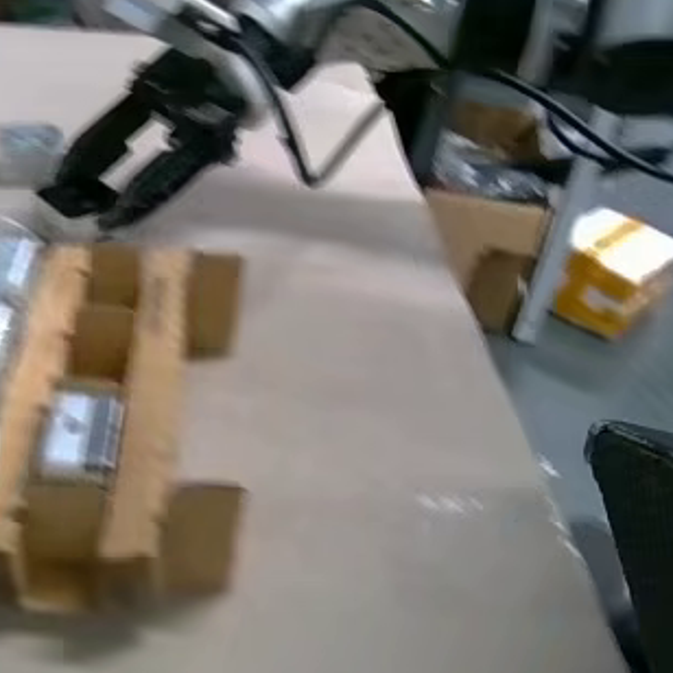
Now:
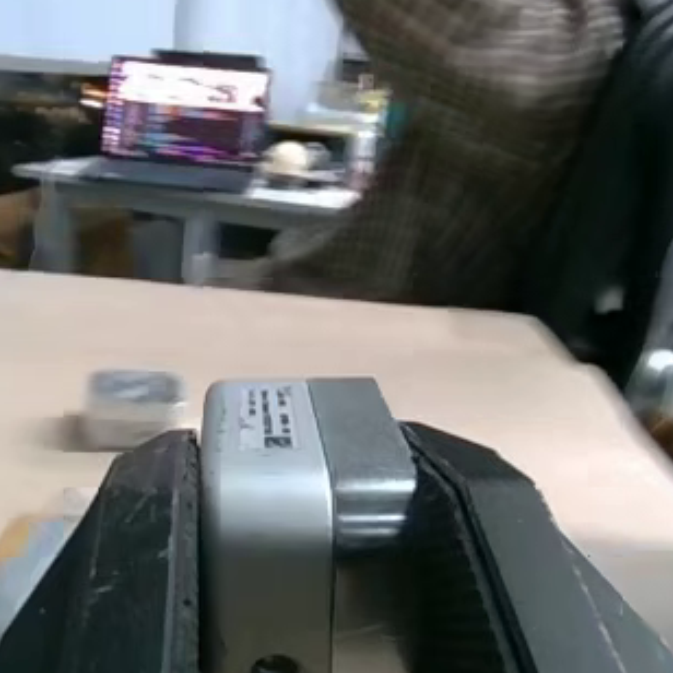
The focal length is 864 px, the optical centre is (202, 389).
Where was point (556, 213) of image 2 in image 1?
out of view
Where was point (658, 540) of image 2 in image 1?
[385, 232]
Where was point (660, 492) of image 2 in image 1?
[400, 199]
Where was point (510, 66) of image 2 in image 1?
out of view
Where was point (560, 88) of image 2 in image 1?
out of view
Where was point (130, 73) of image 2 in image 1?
out of view
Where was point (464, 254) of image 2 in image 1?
out of view
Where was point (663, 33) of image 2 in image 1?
out of view
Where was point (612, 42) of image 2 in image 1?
out of view
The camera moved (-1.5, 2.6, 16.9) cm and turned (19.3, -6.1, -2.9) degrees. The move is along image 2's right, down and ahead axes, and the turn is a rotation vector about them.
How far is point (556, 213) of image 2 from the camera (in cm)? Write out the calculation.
Same point in image 1: out of view, so can't triangulate
Depth by eye ≈ 80.1 cm
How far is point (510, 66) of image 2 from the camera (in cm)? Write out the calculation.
Same point in image 1: out of view, so can't triangulate
Depth by eye ≈ 75.2 cm
